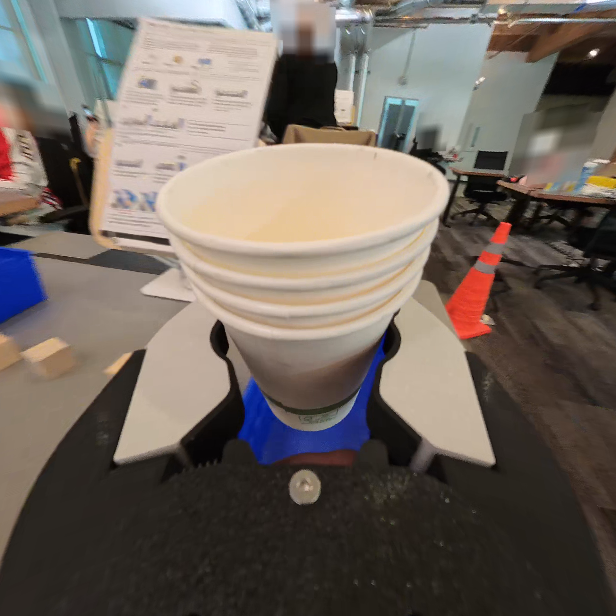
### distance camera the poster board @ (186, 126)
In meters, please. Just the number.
0.477

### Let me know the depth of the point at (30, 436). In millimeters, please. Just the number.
310

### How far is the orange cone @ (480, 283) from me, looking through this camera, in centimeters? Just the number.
157.2

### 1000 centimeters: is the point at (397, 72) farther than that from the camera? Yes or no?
No

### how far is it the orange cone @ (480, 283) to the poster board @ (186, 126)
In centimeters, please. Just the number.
168.7

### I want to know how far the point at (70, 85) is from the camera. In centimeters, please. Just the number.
460.9

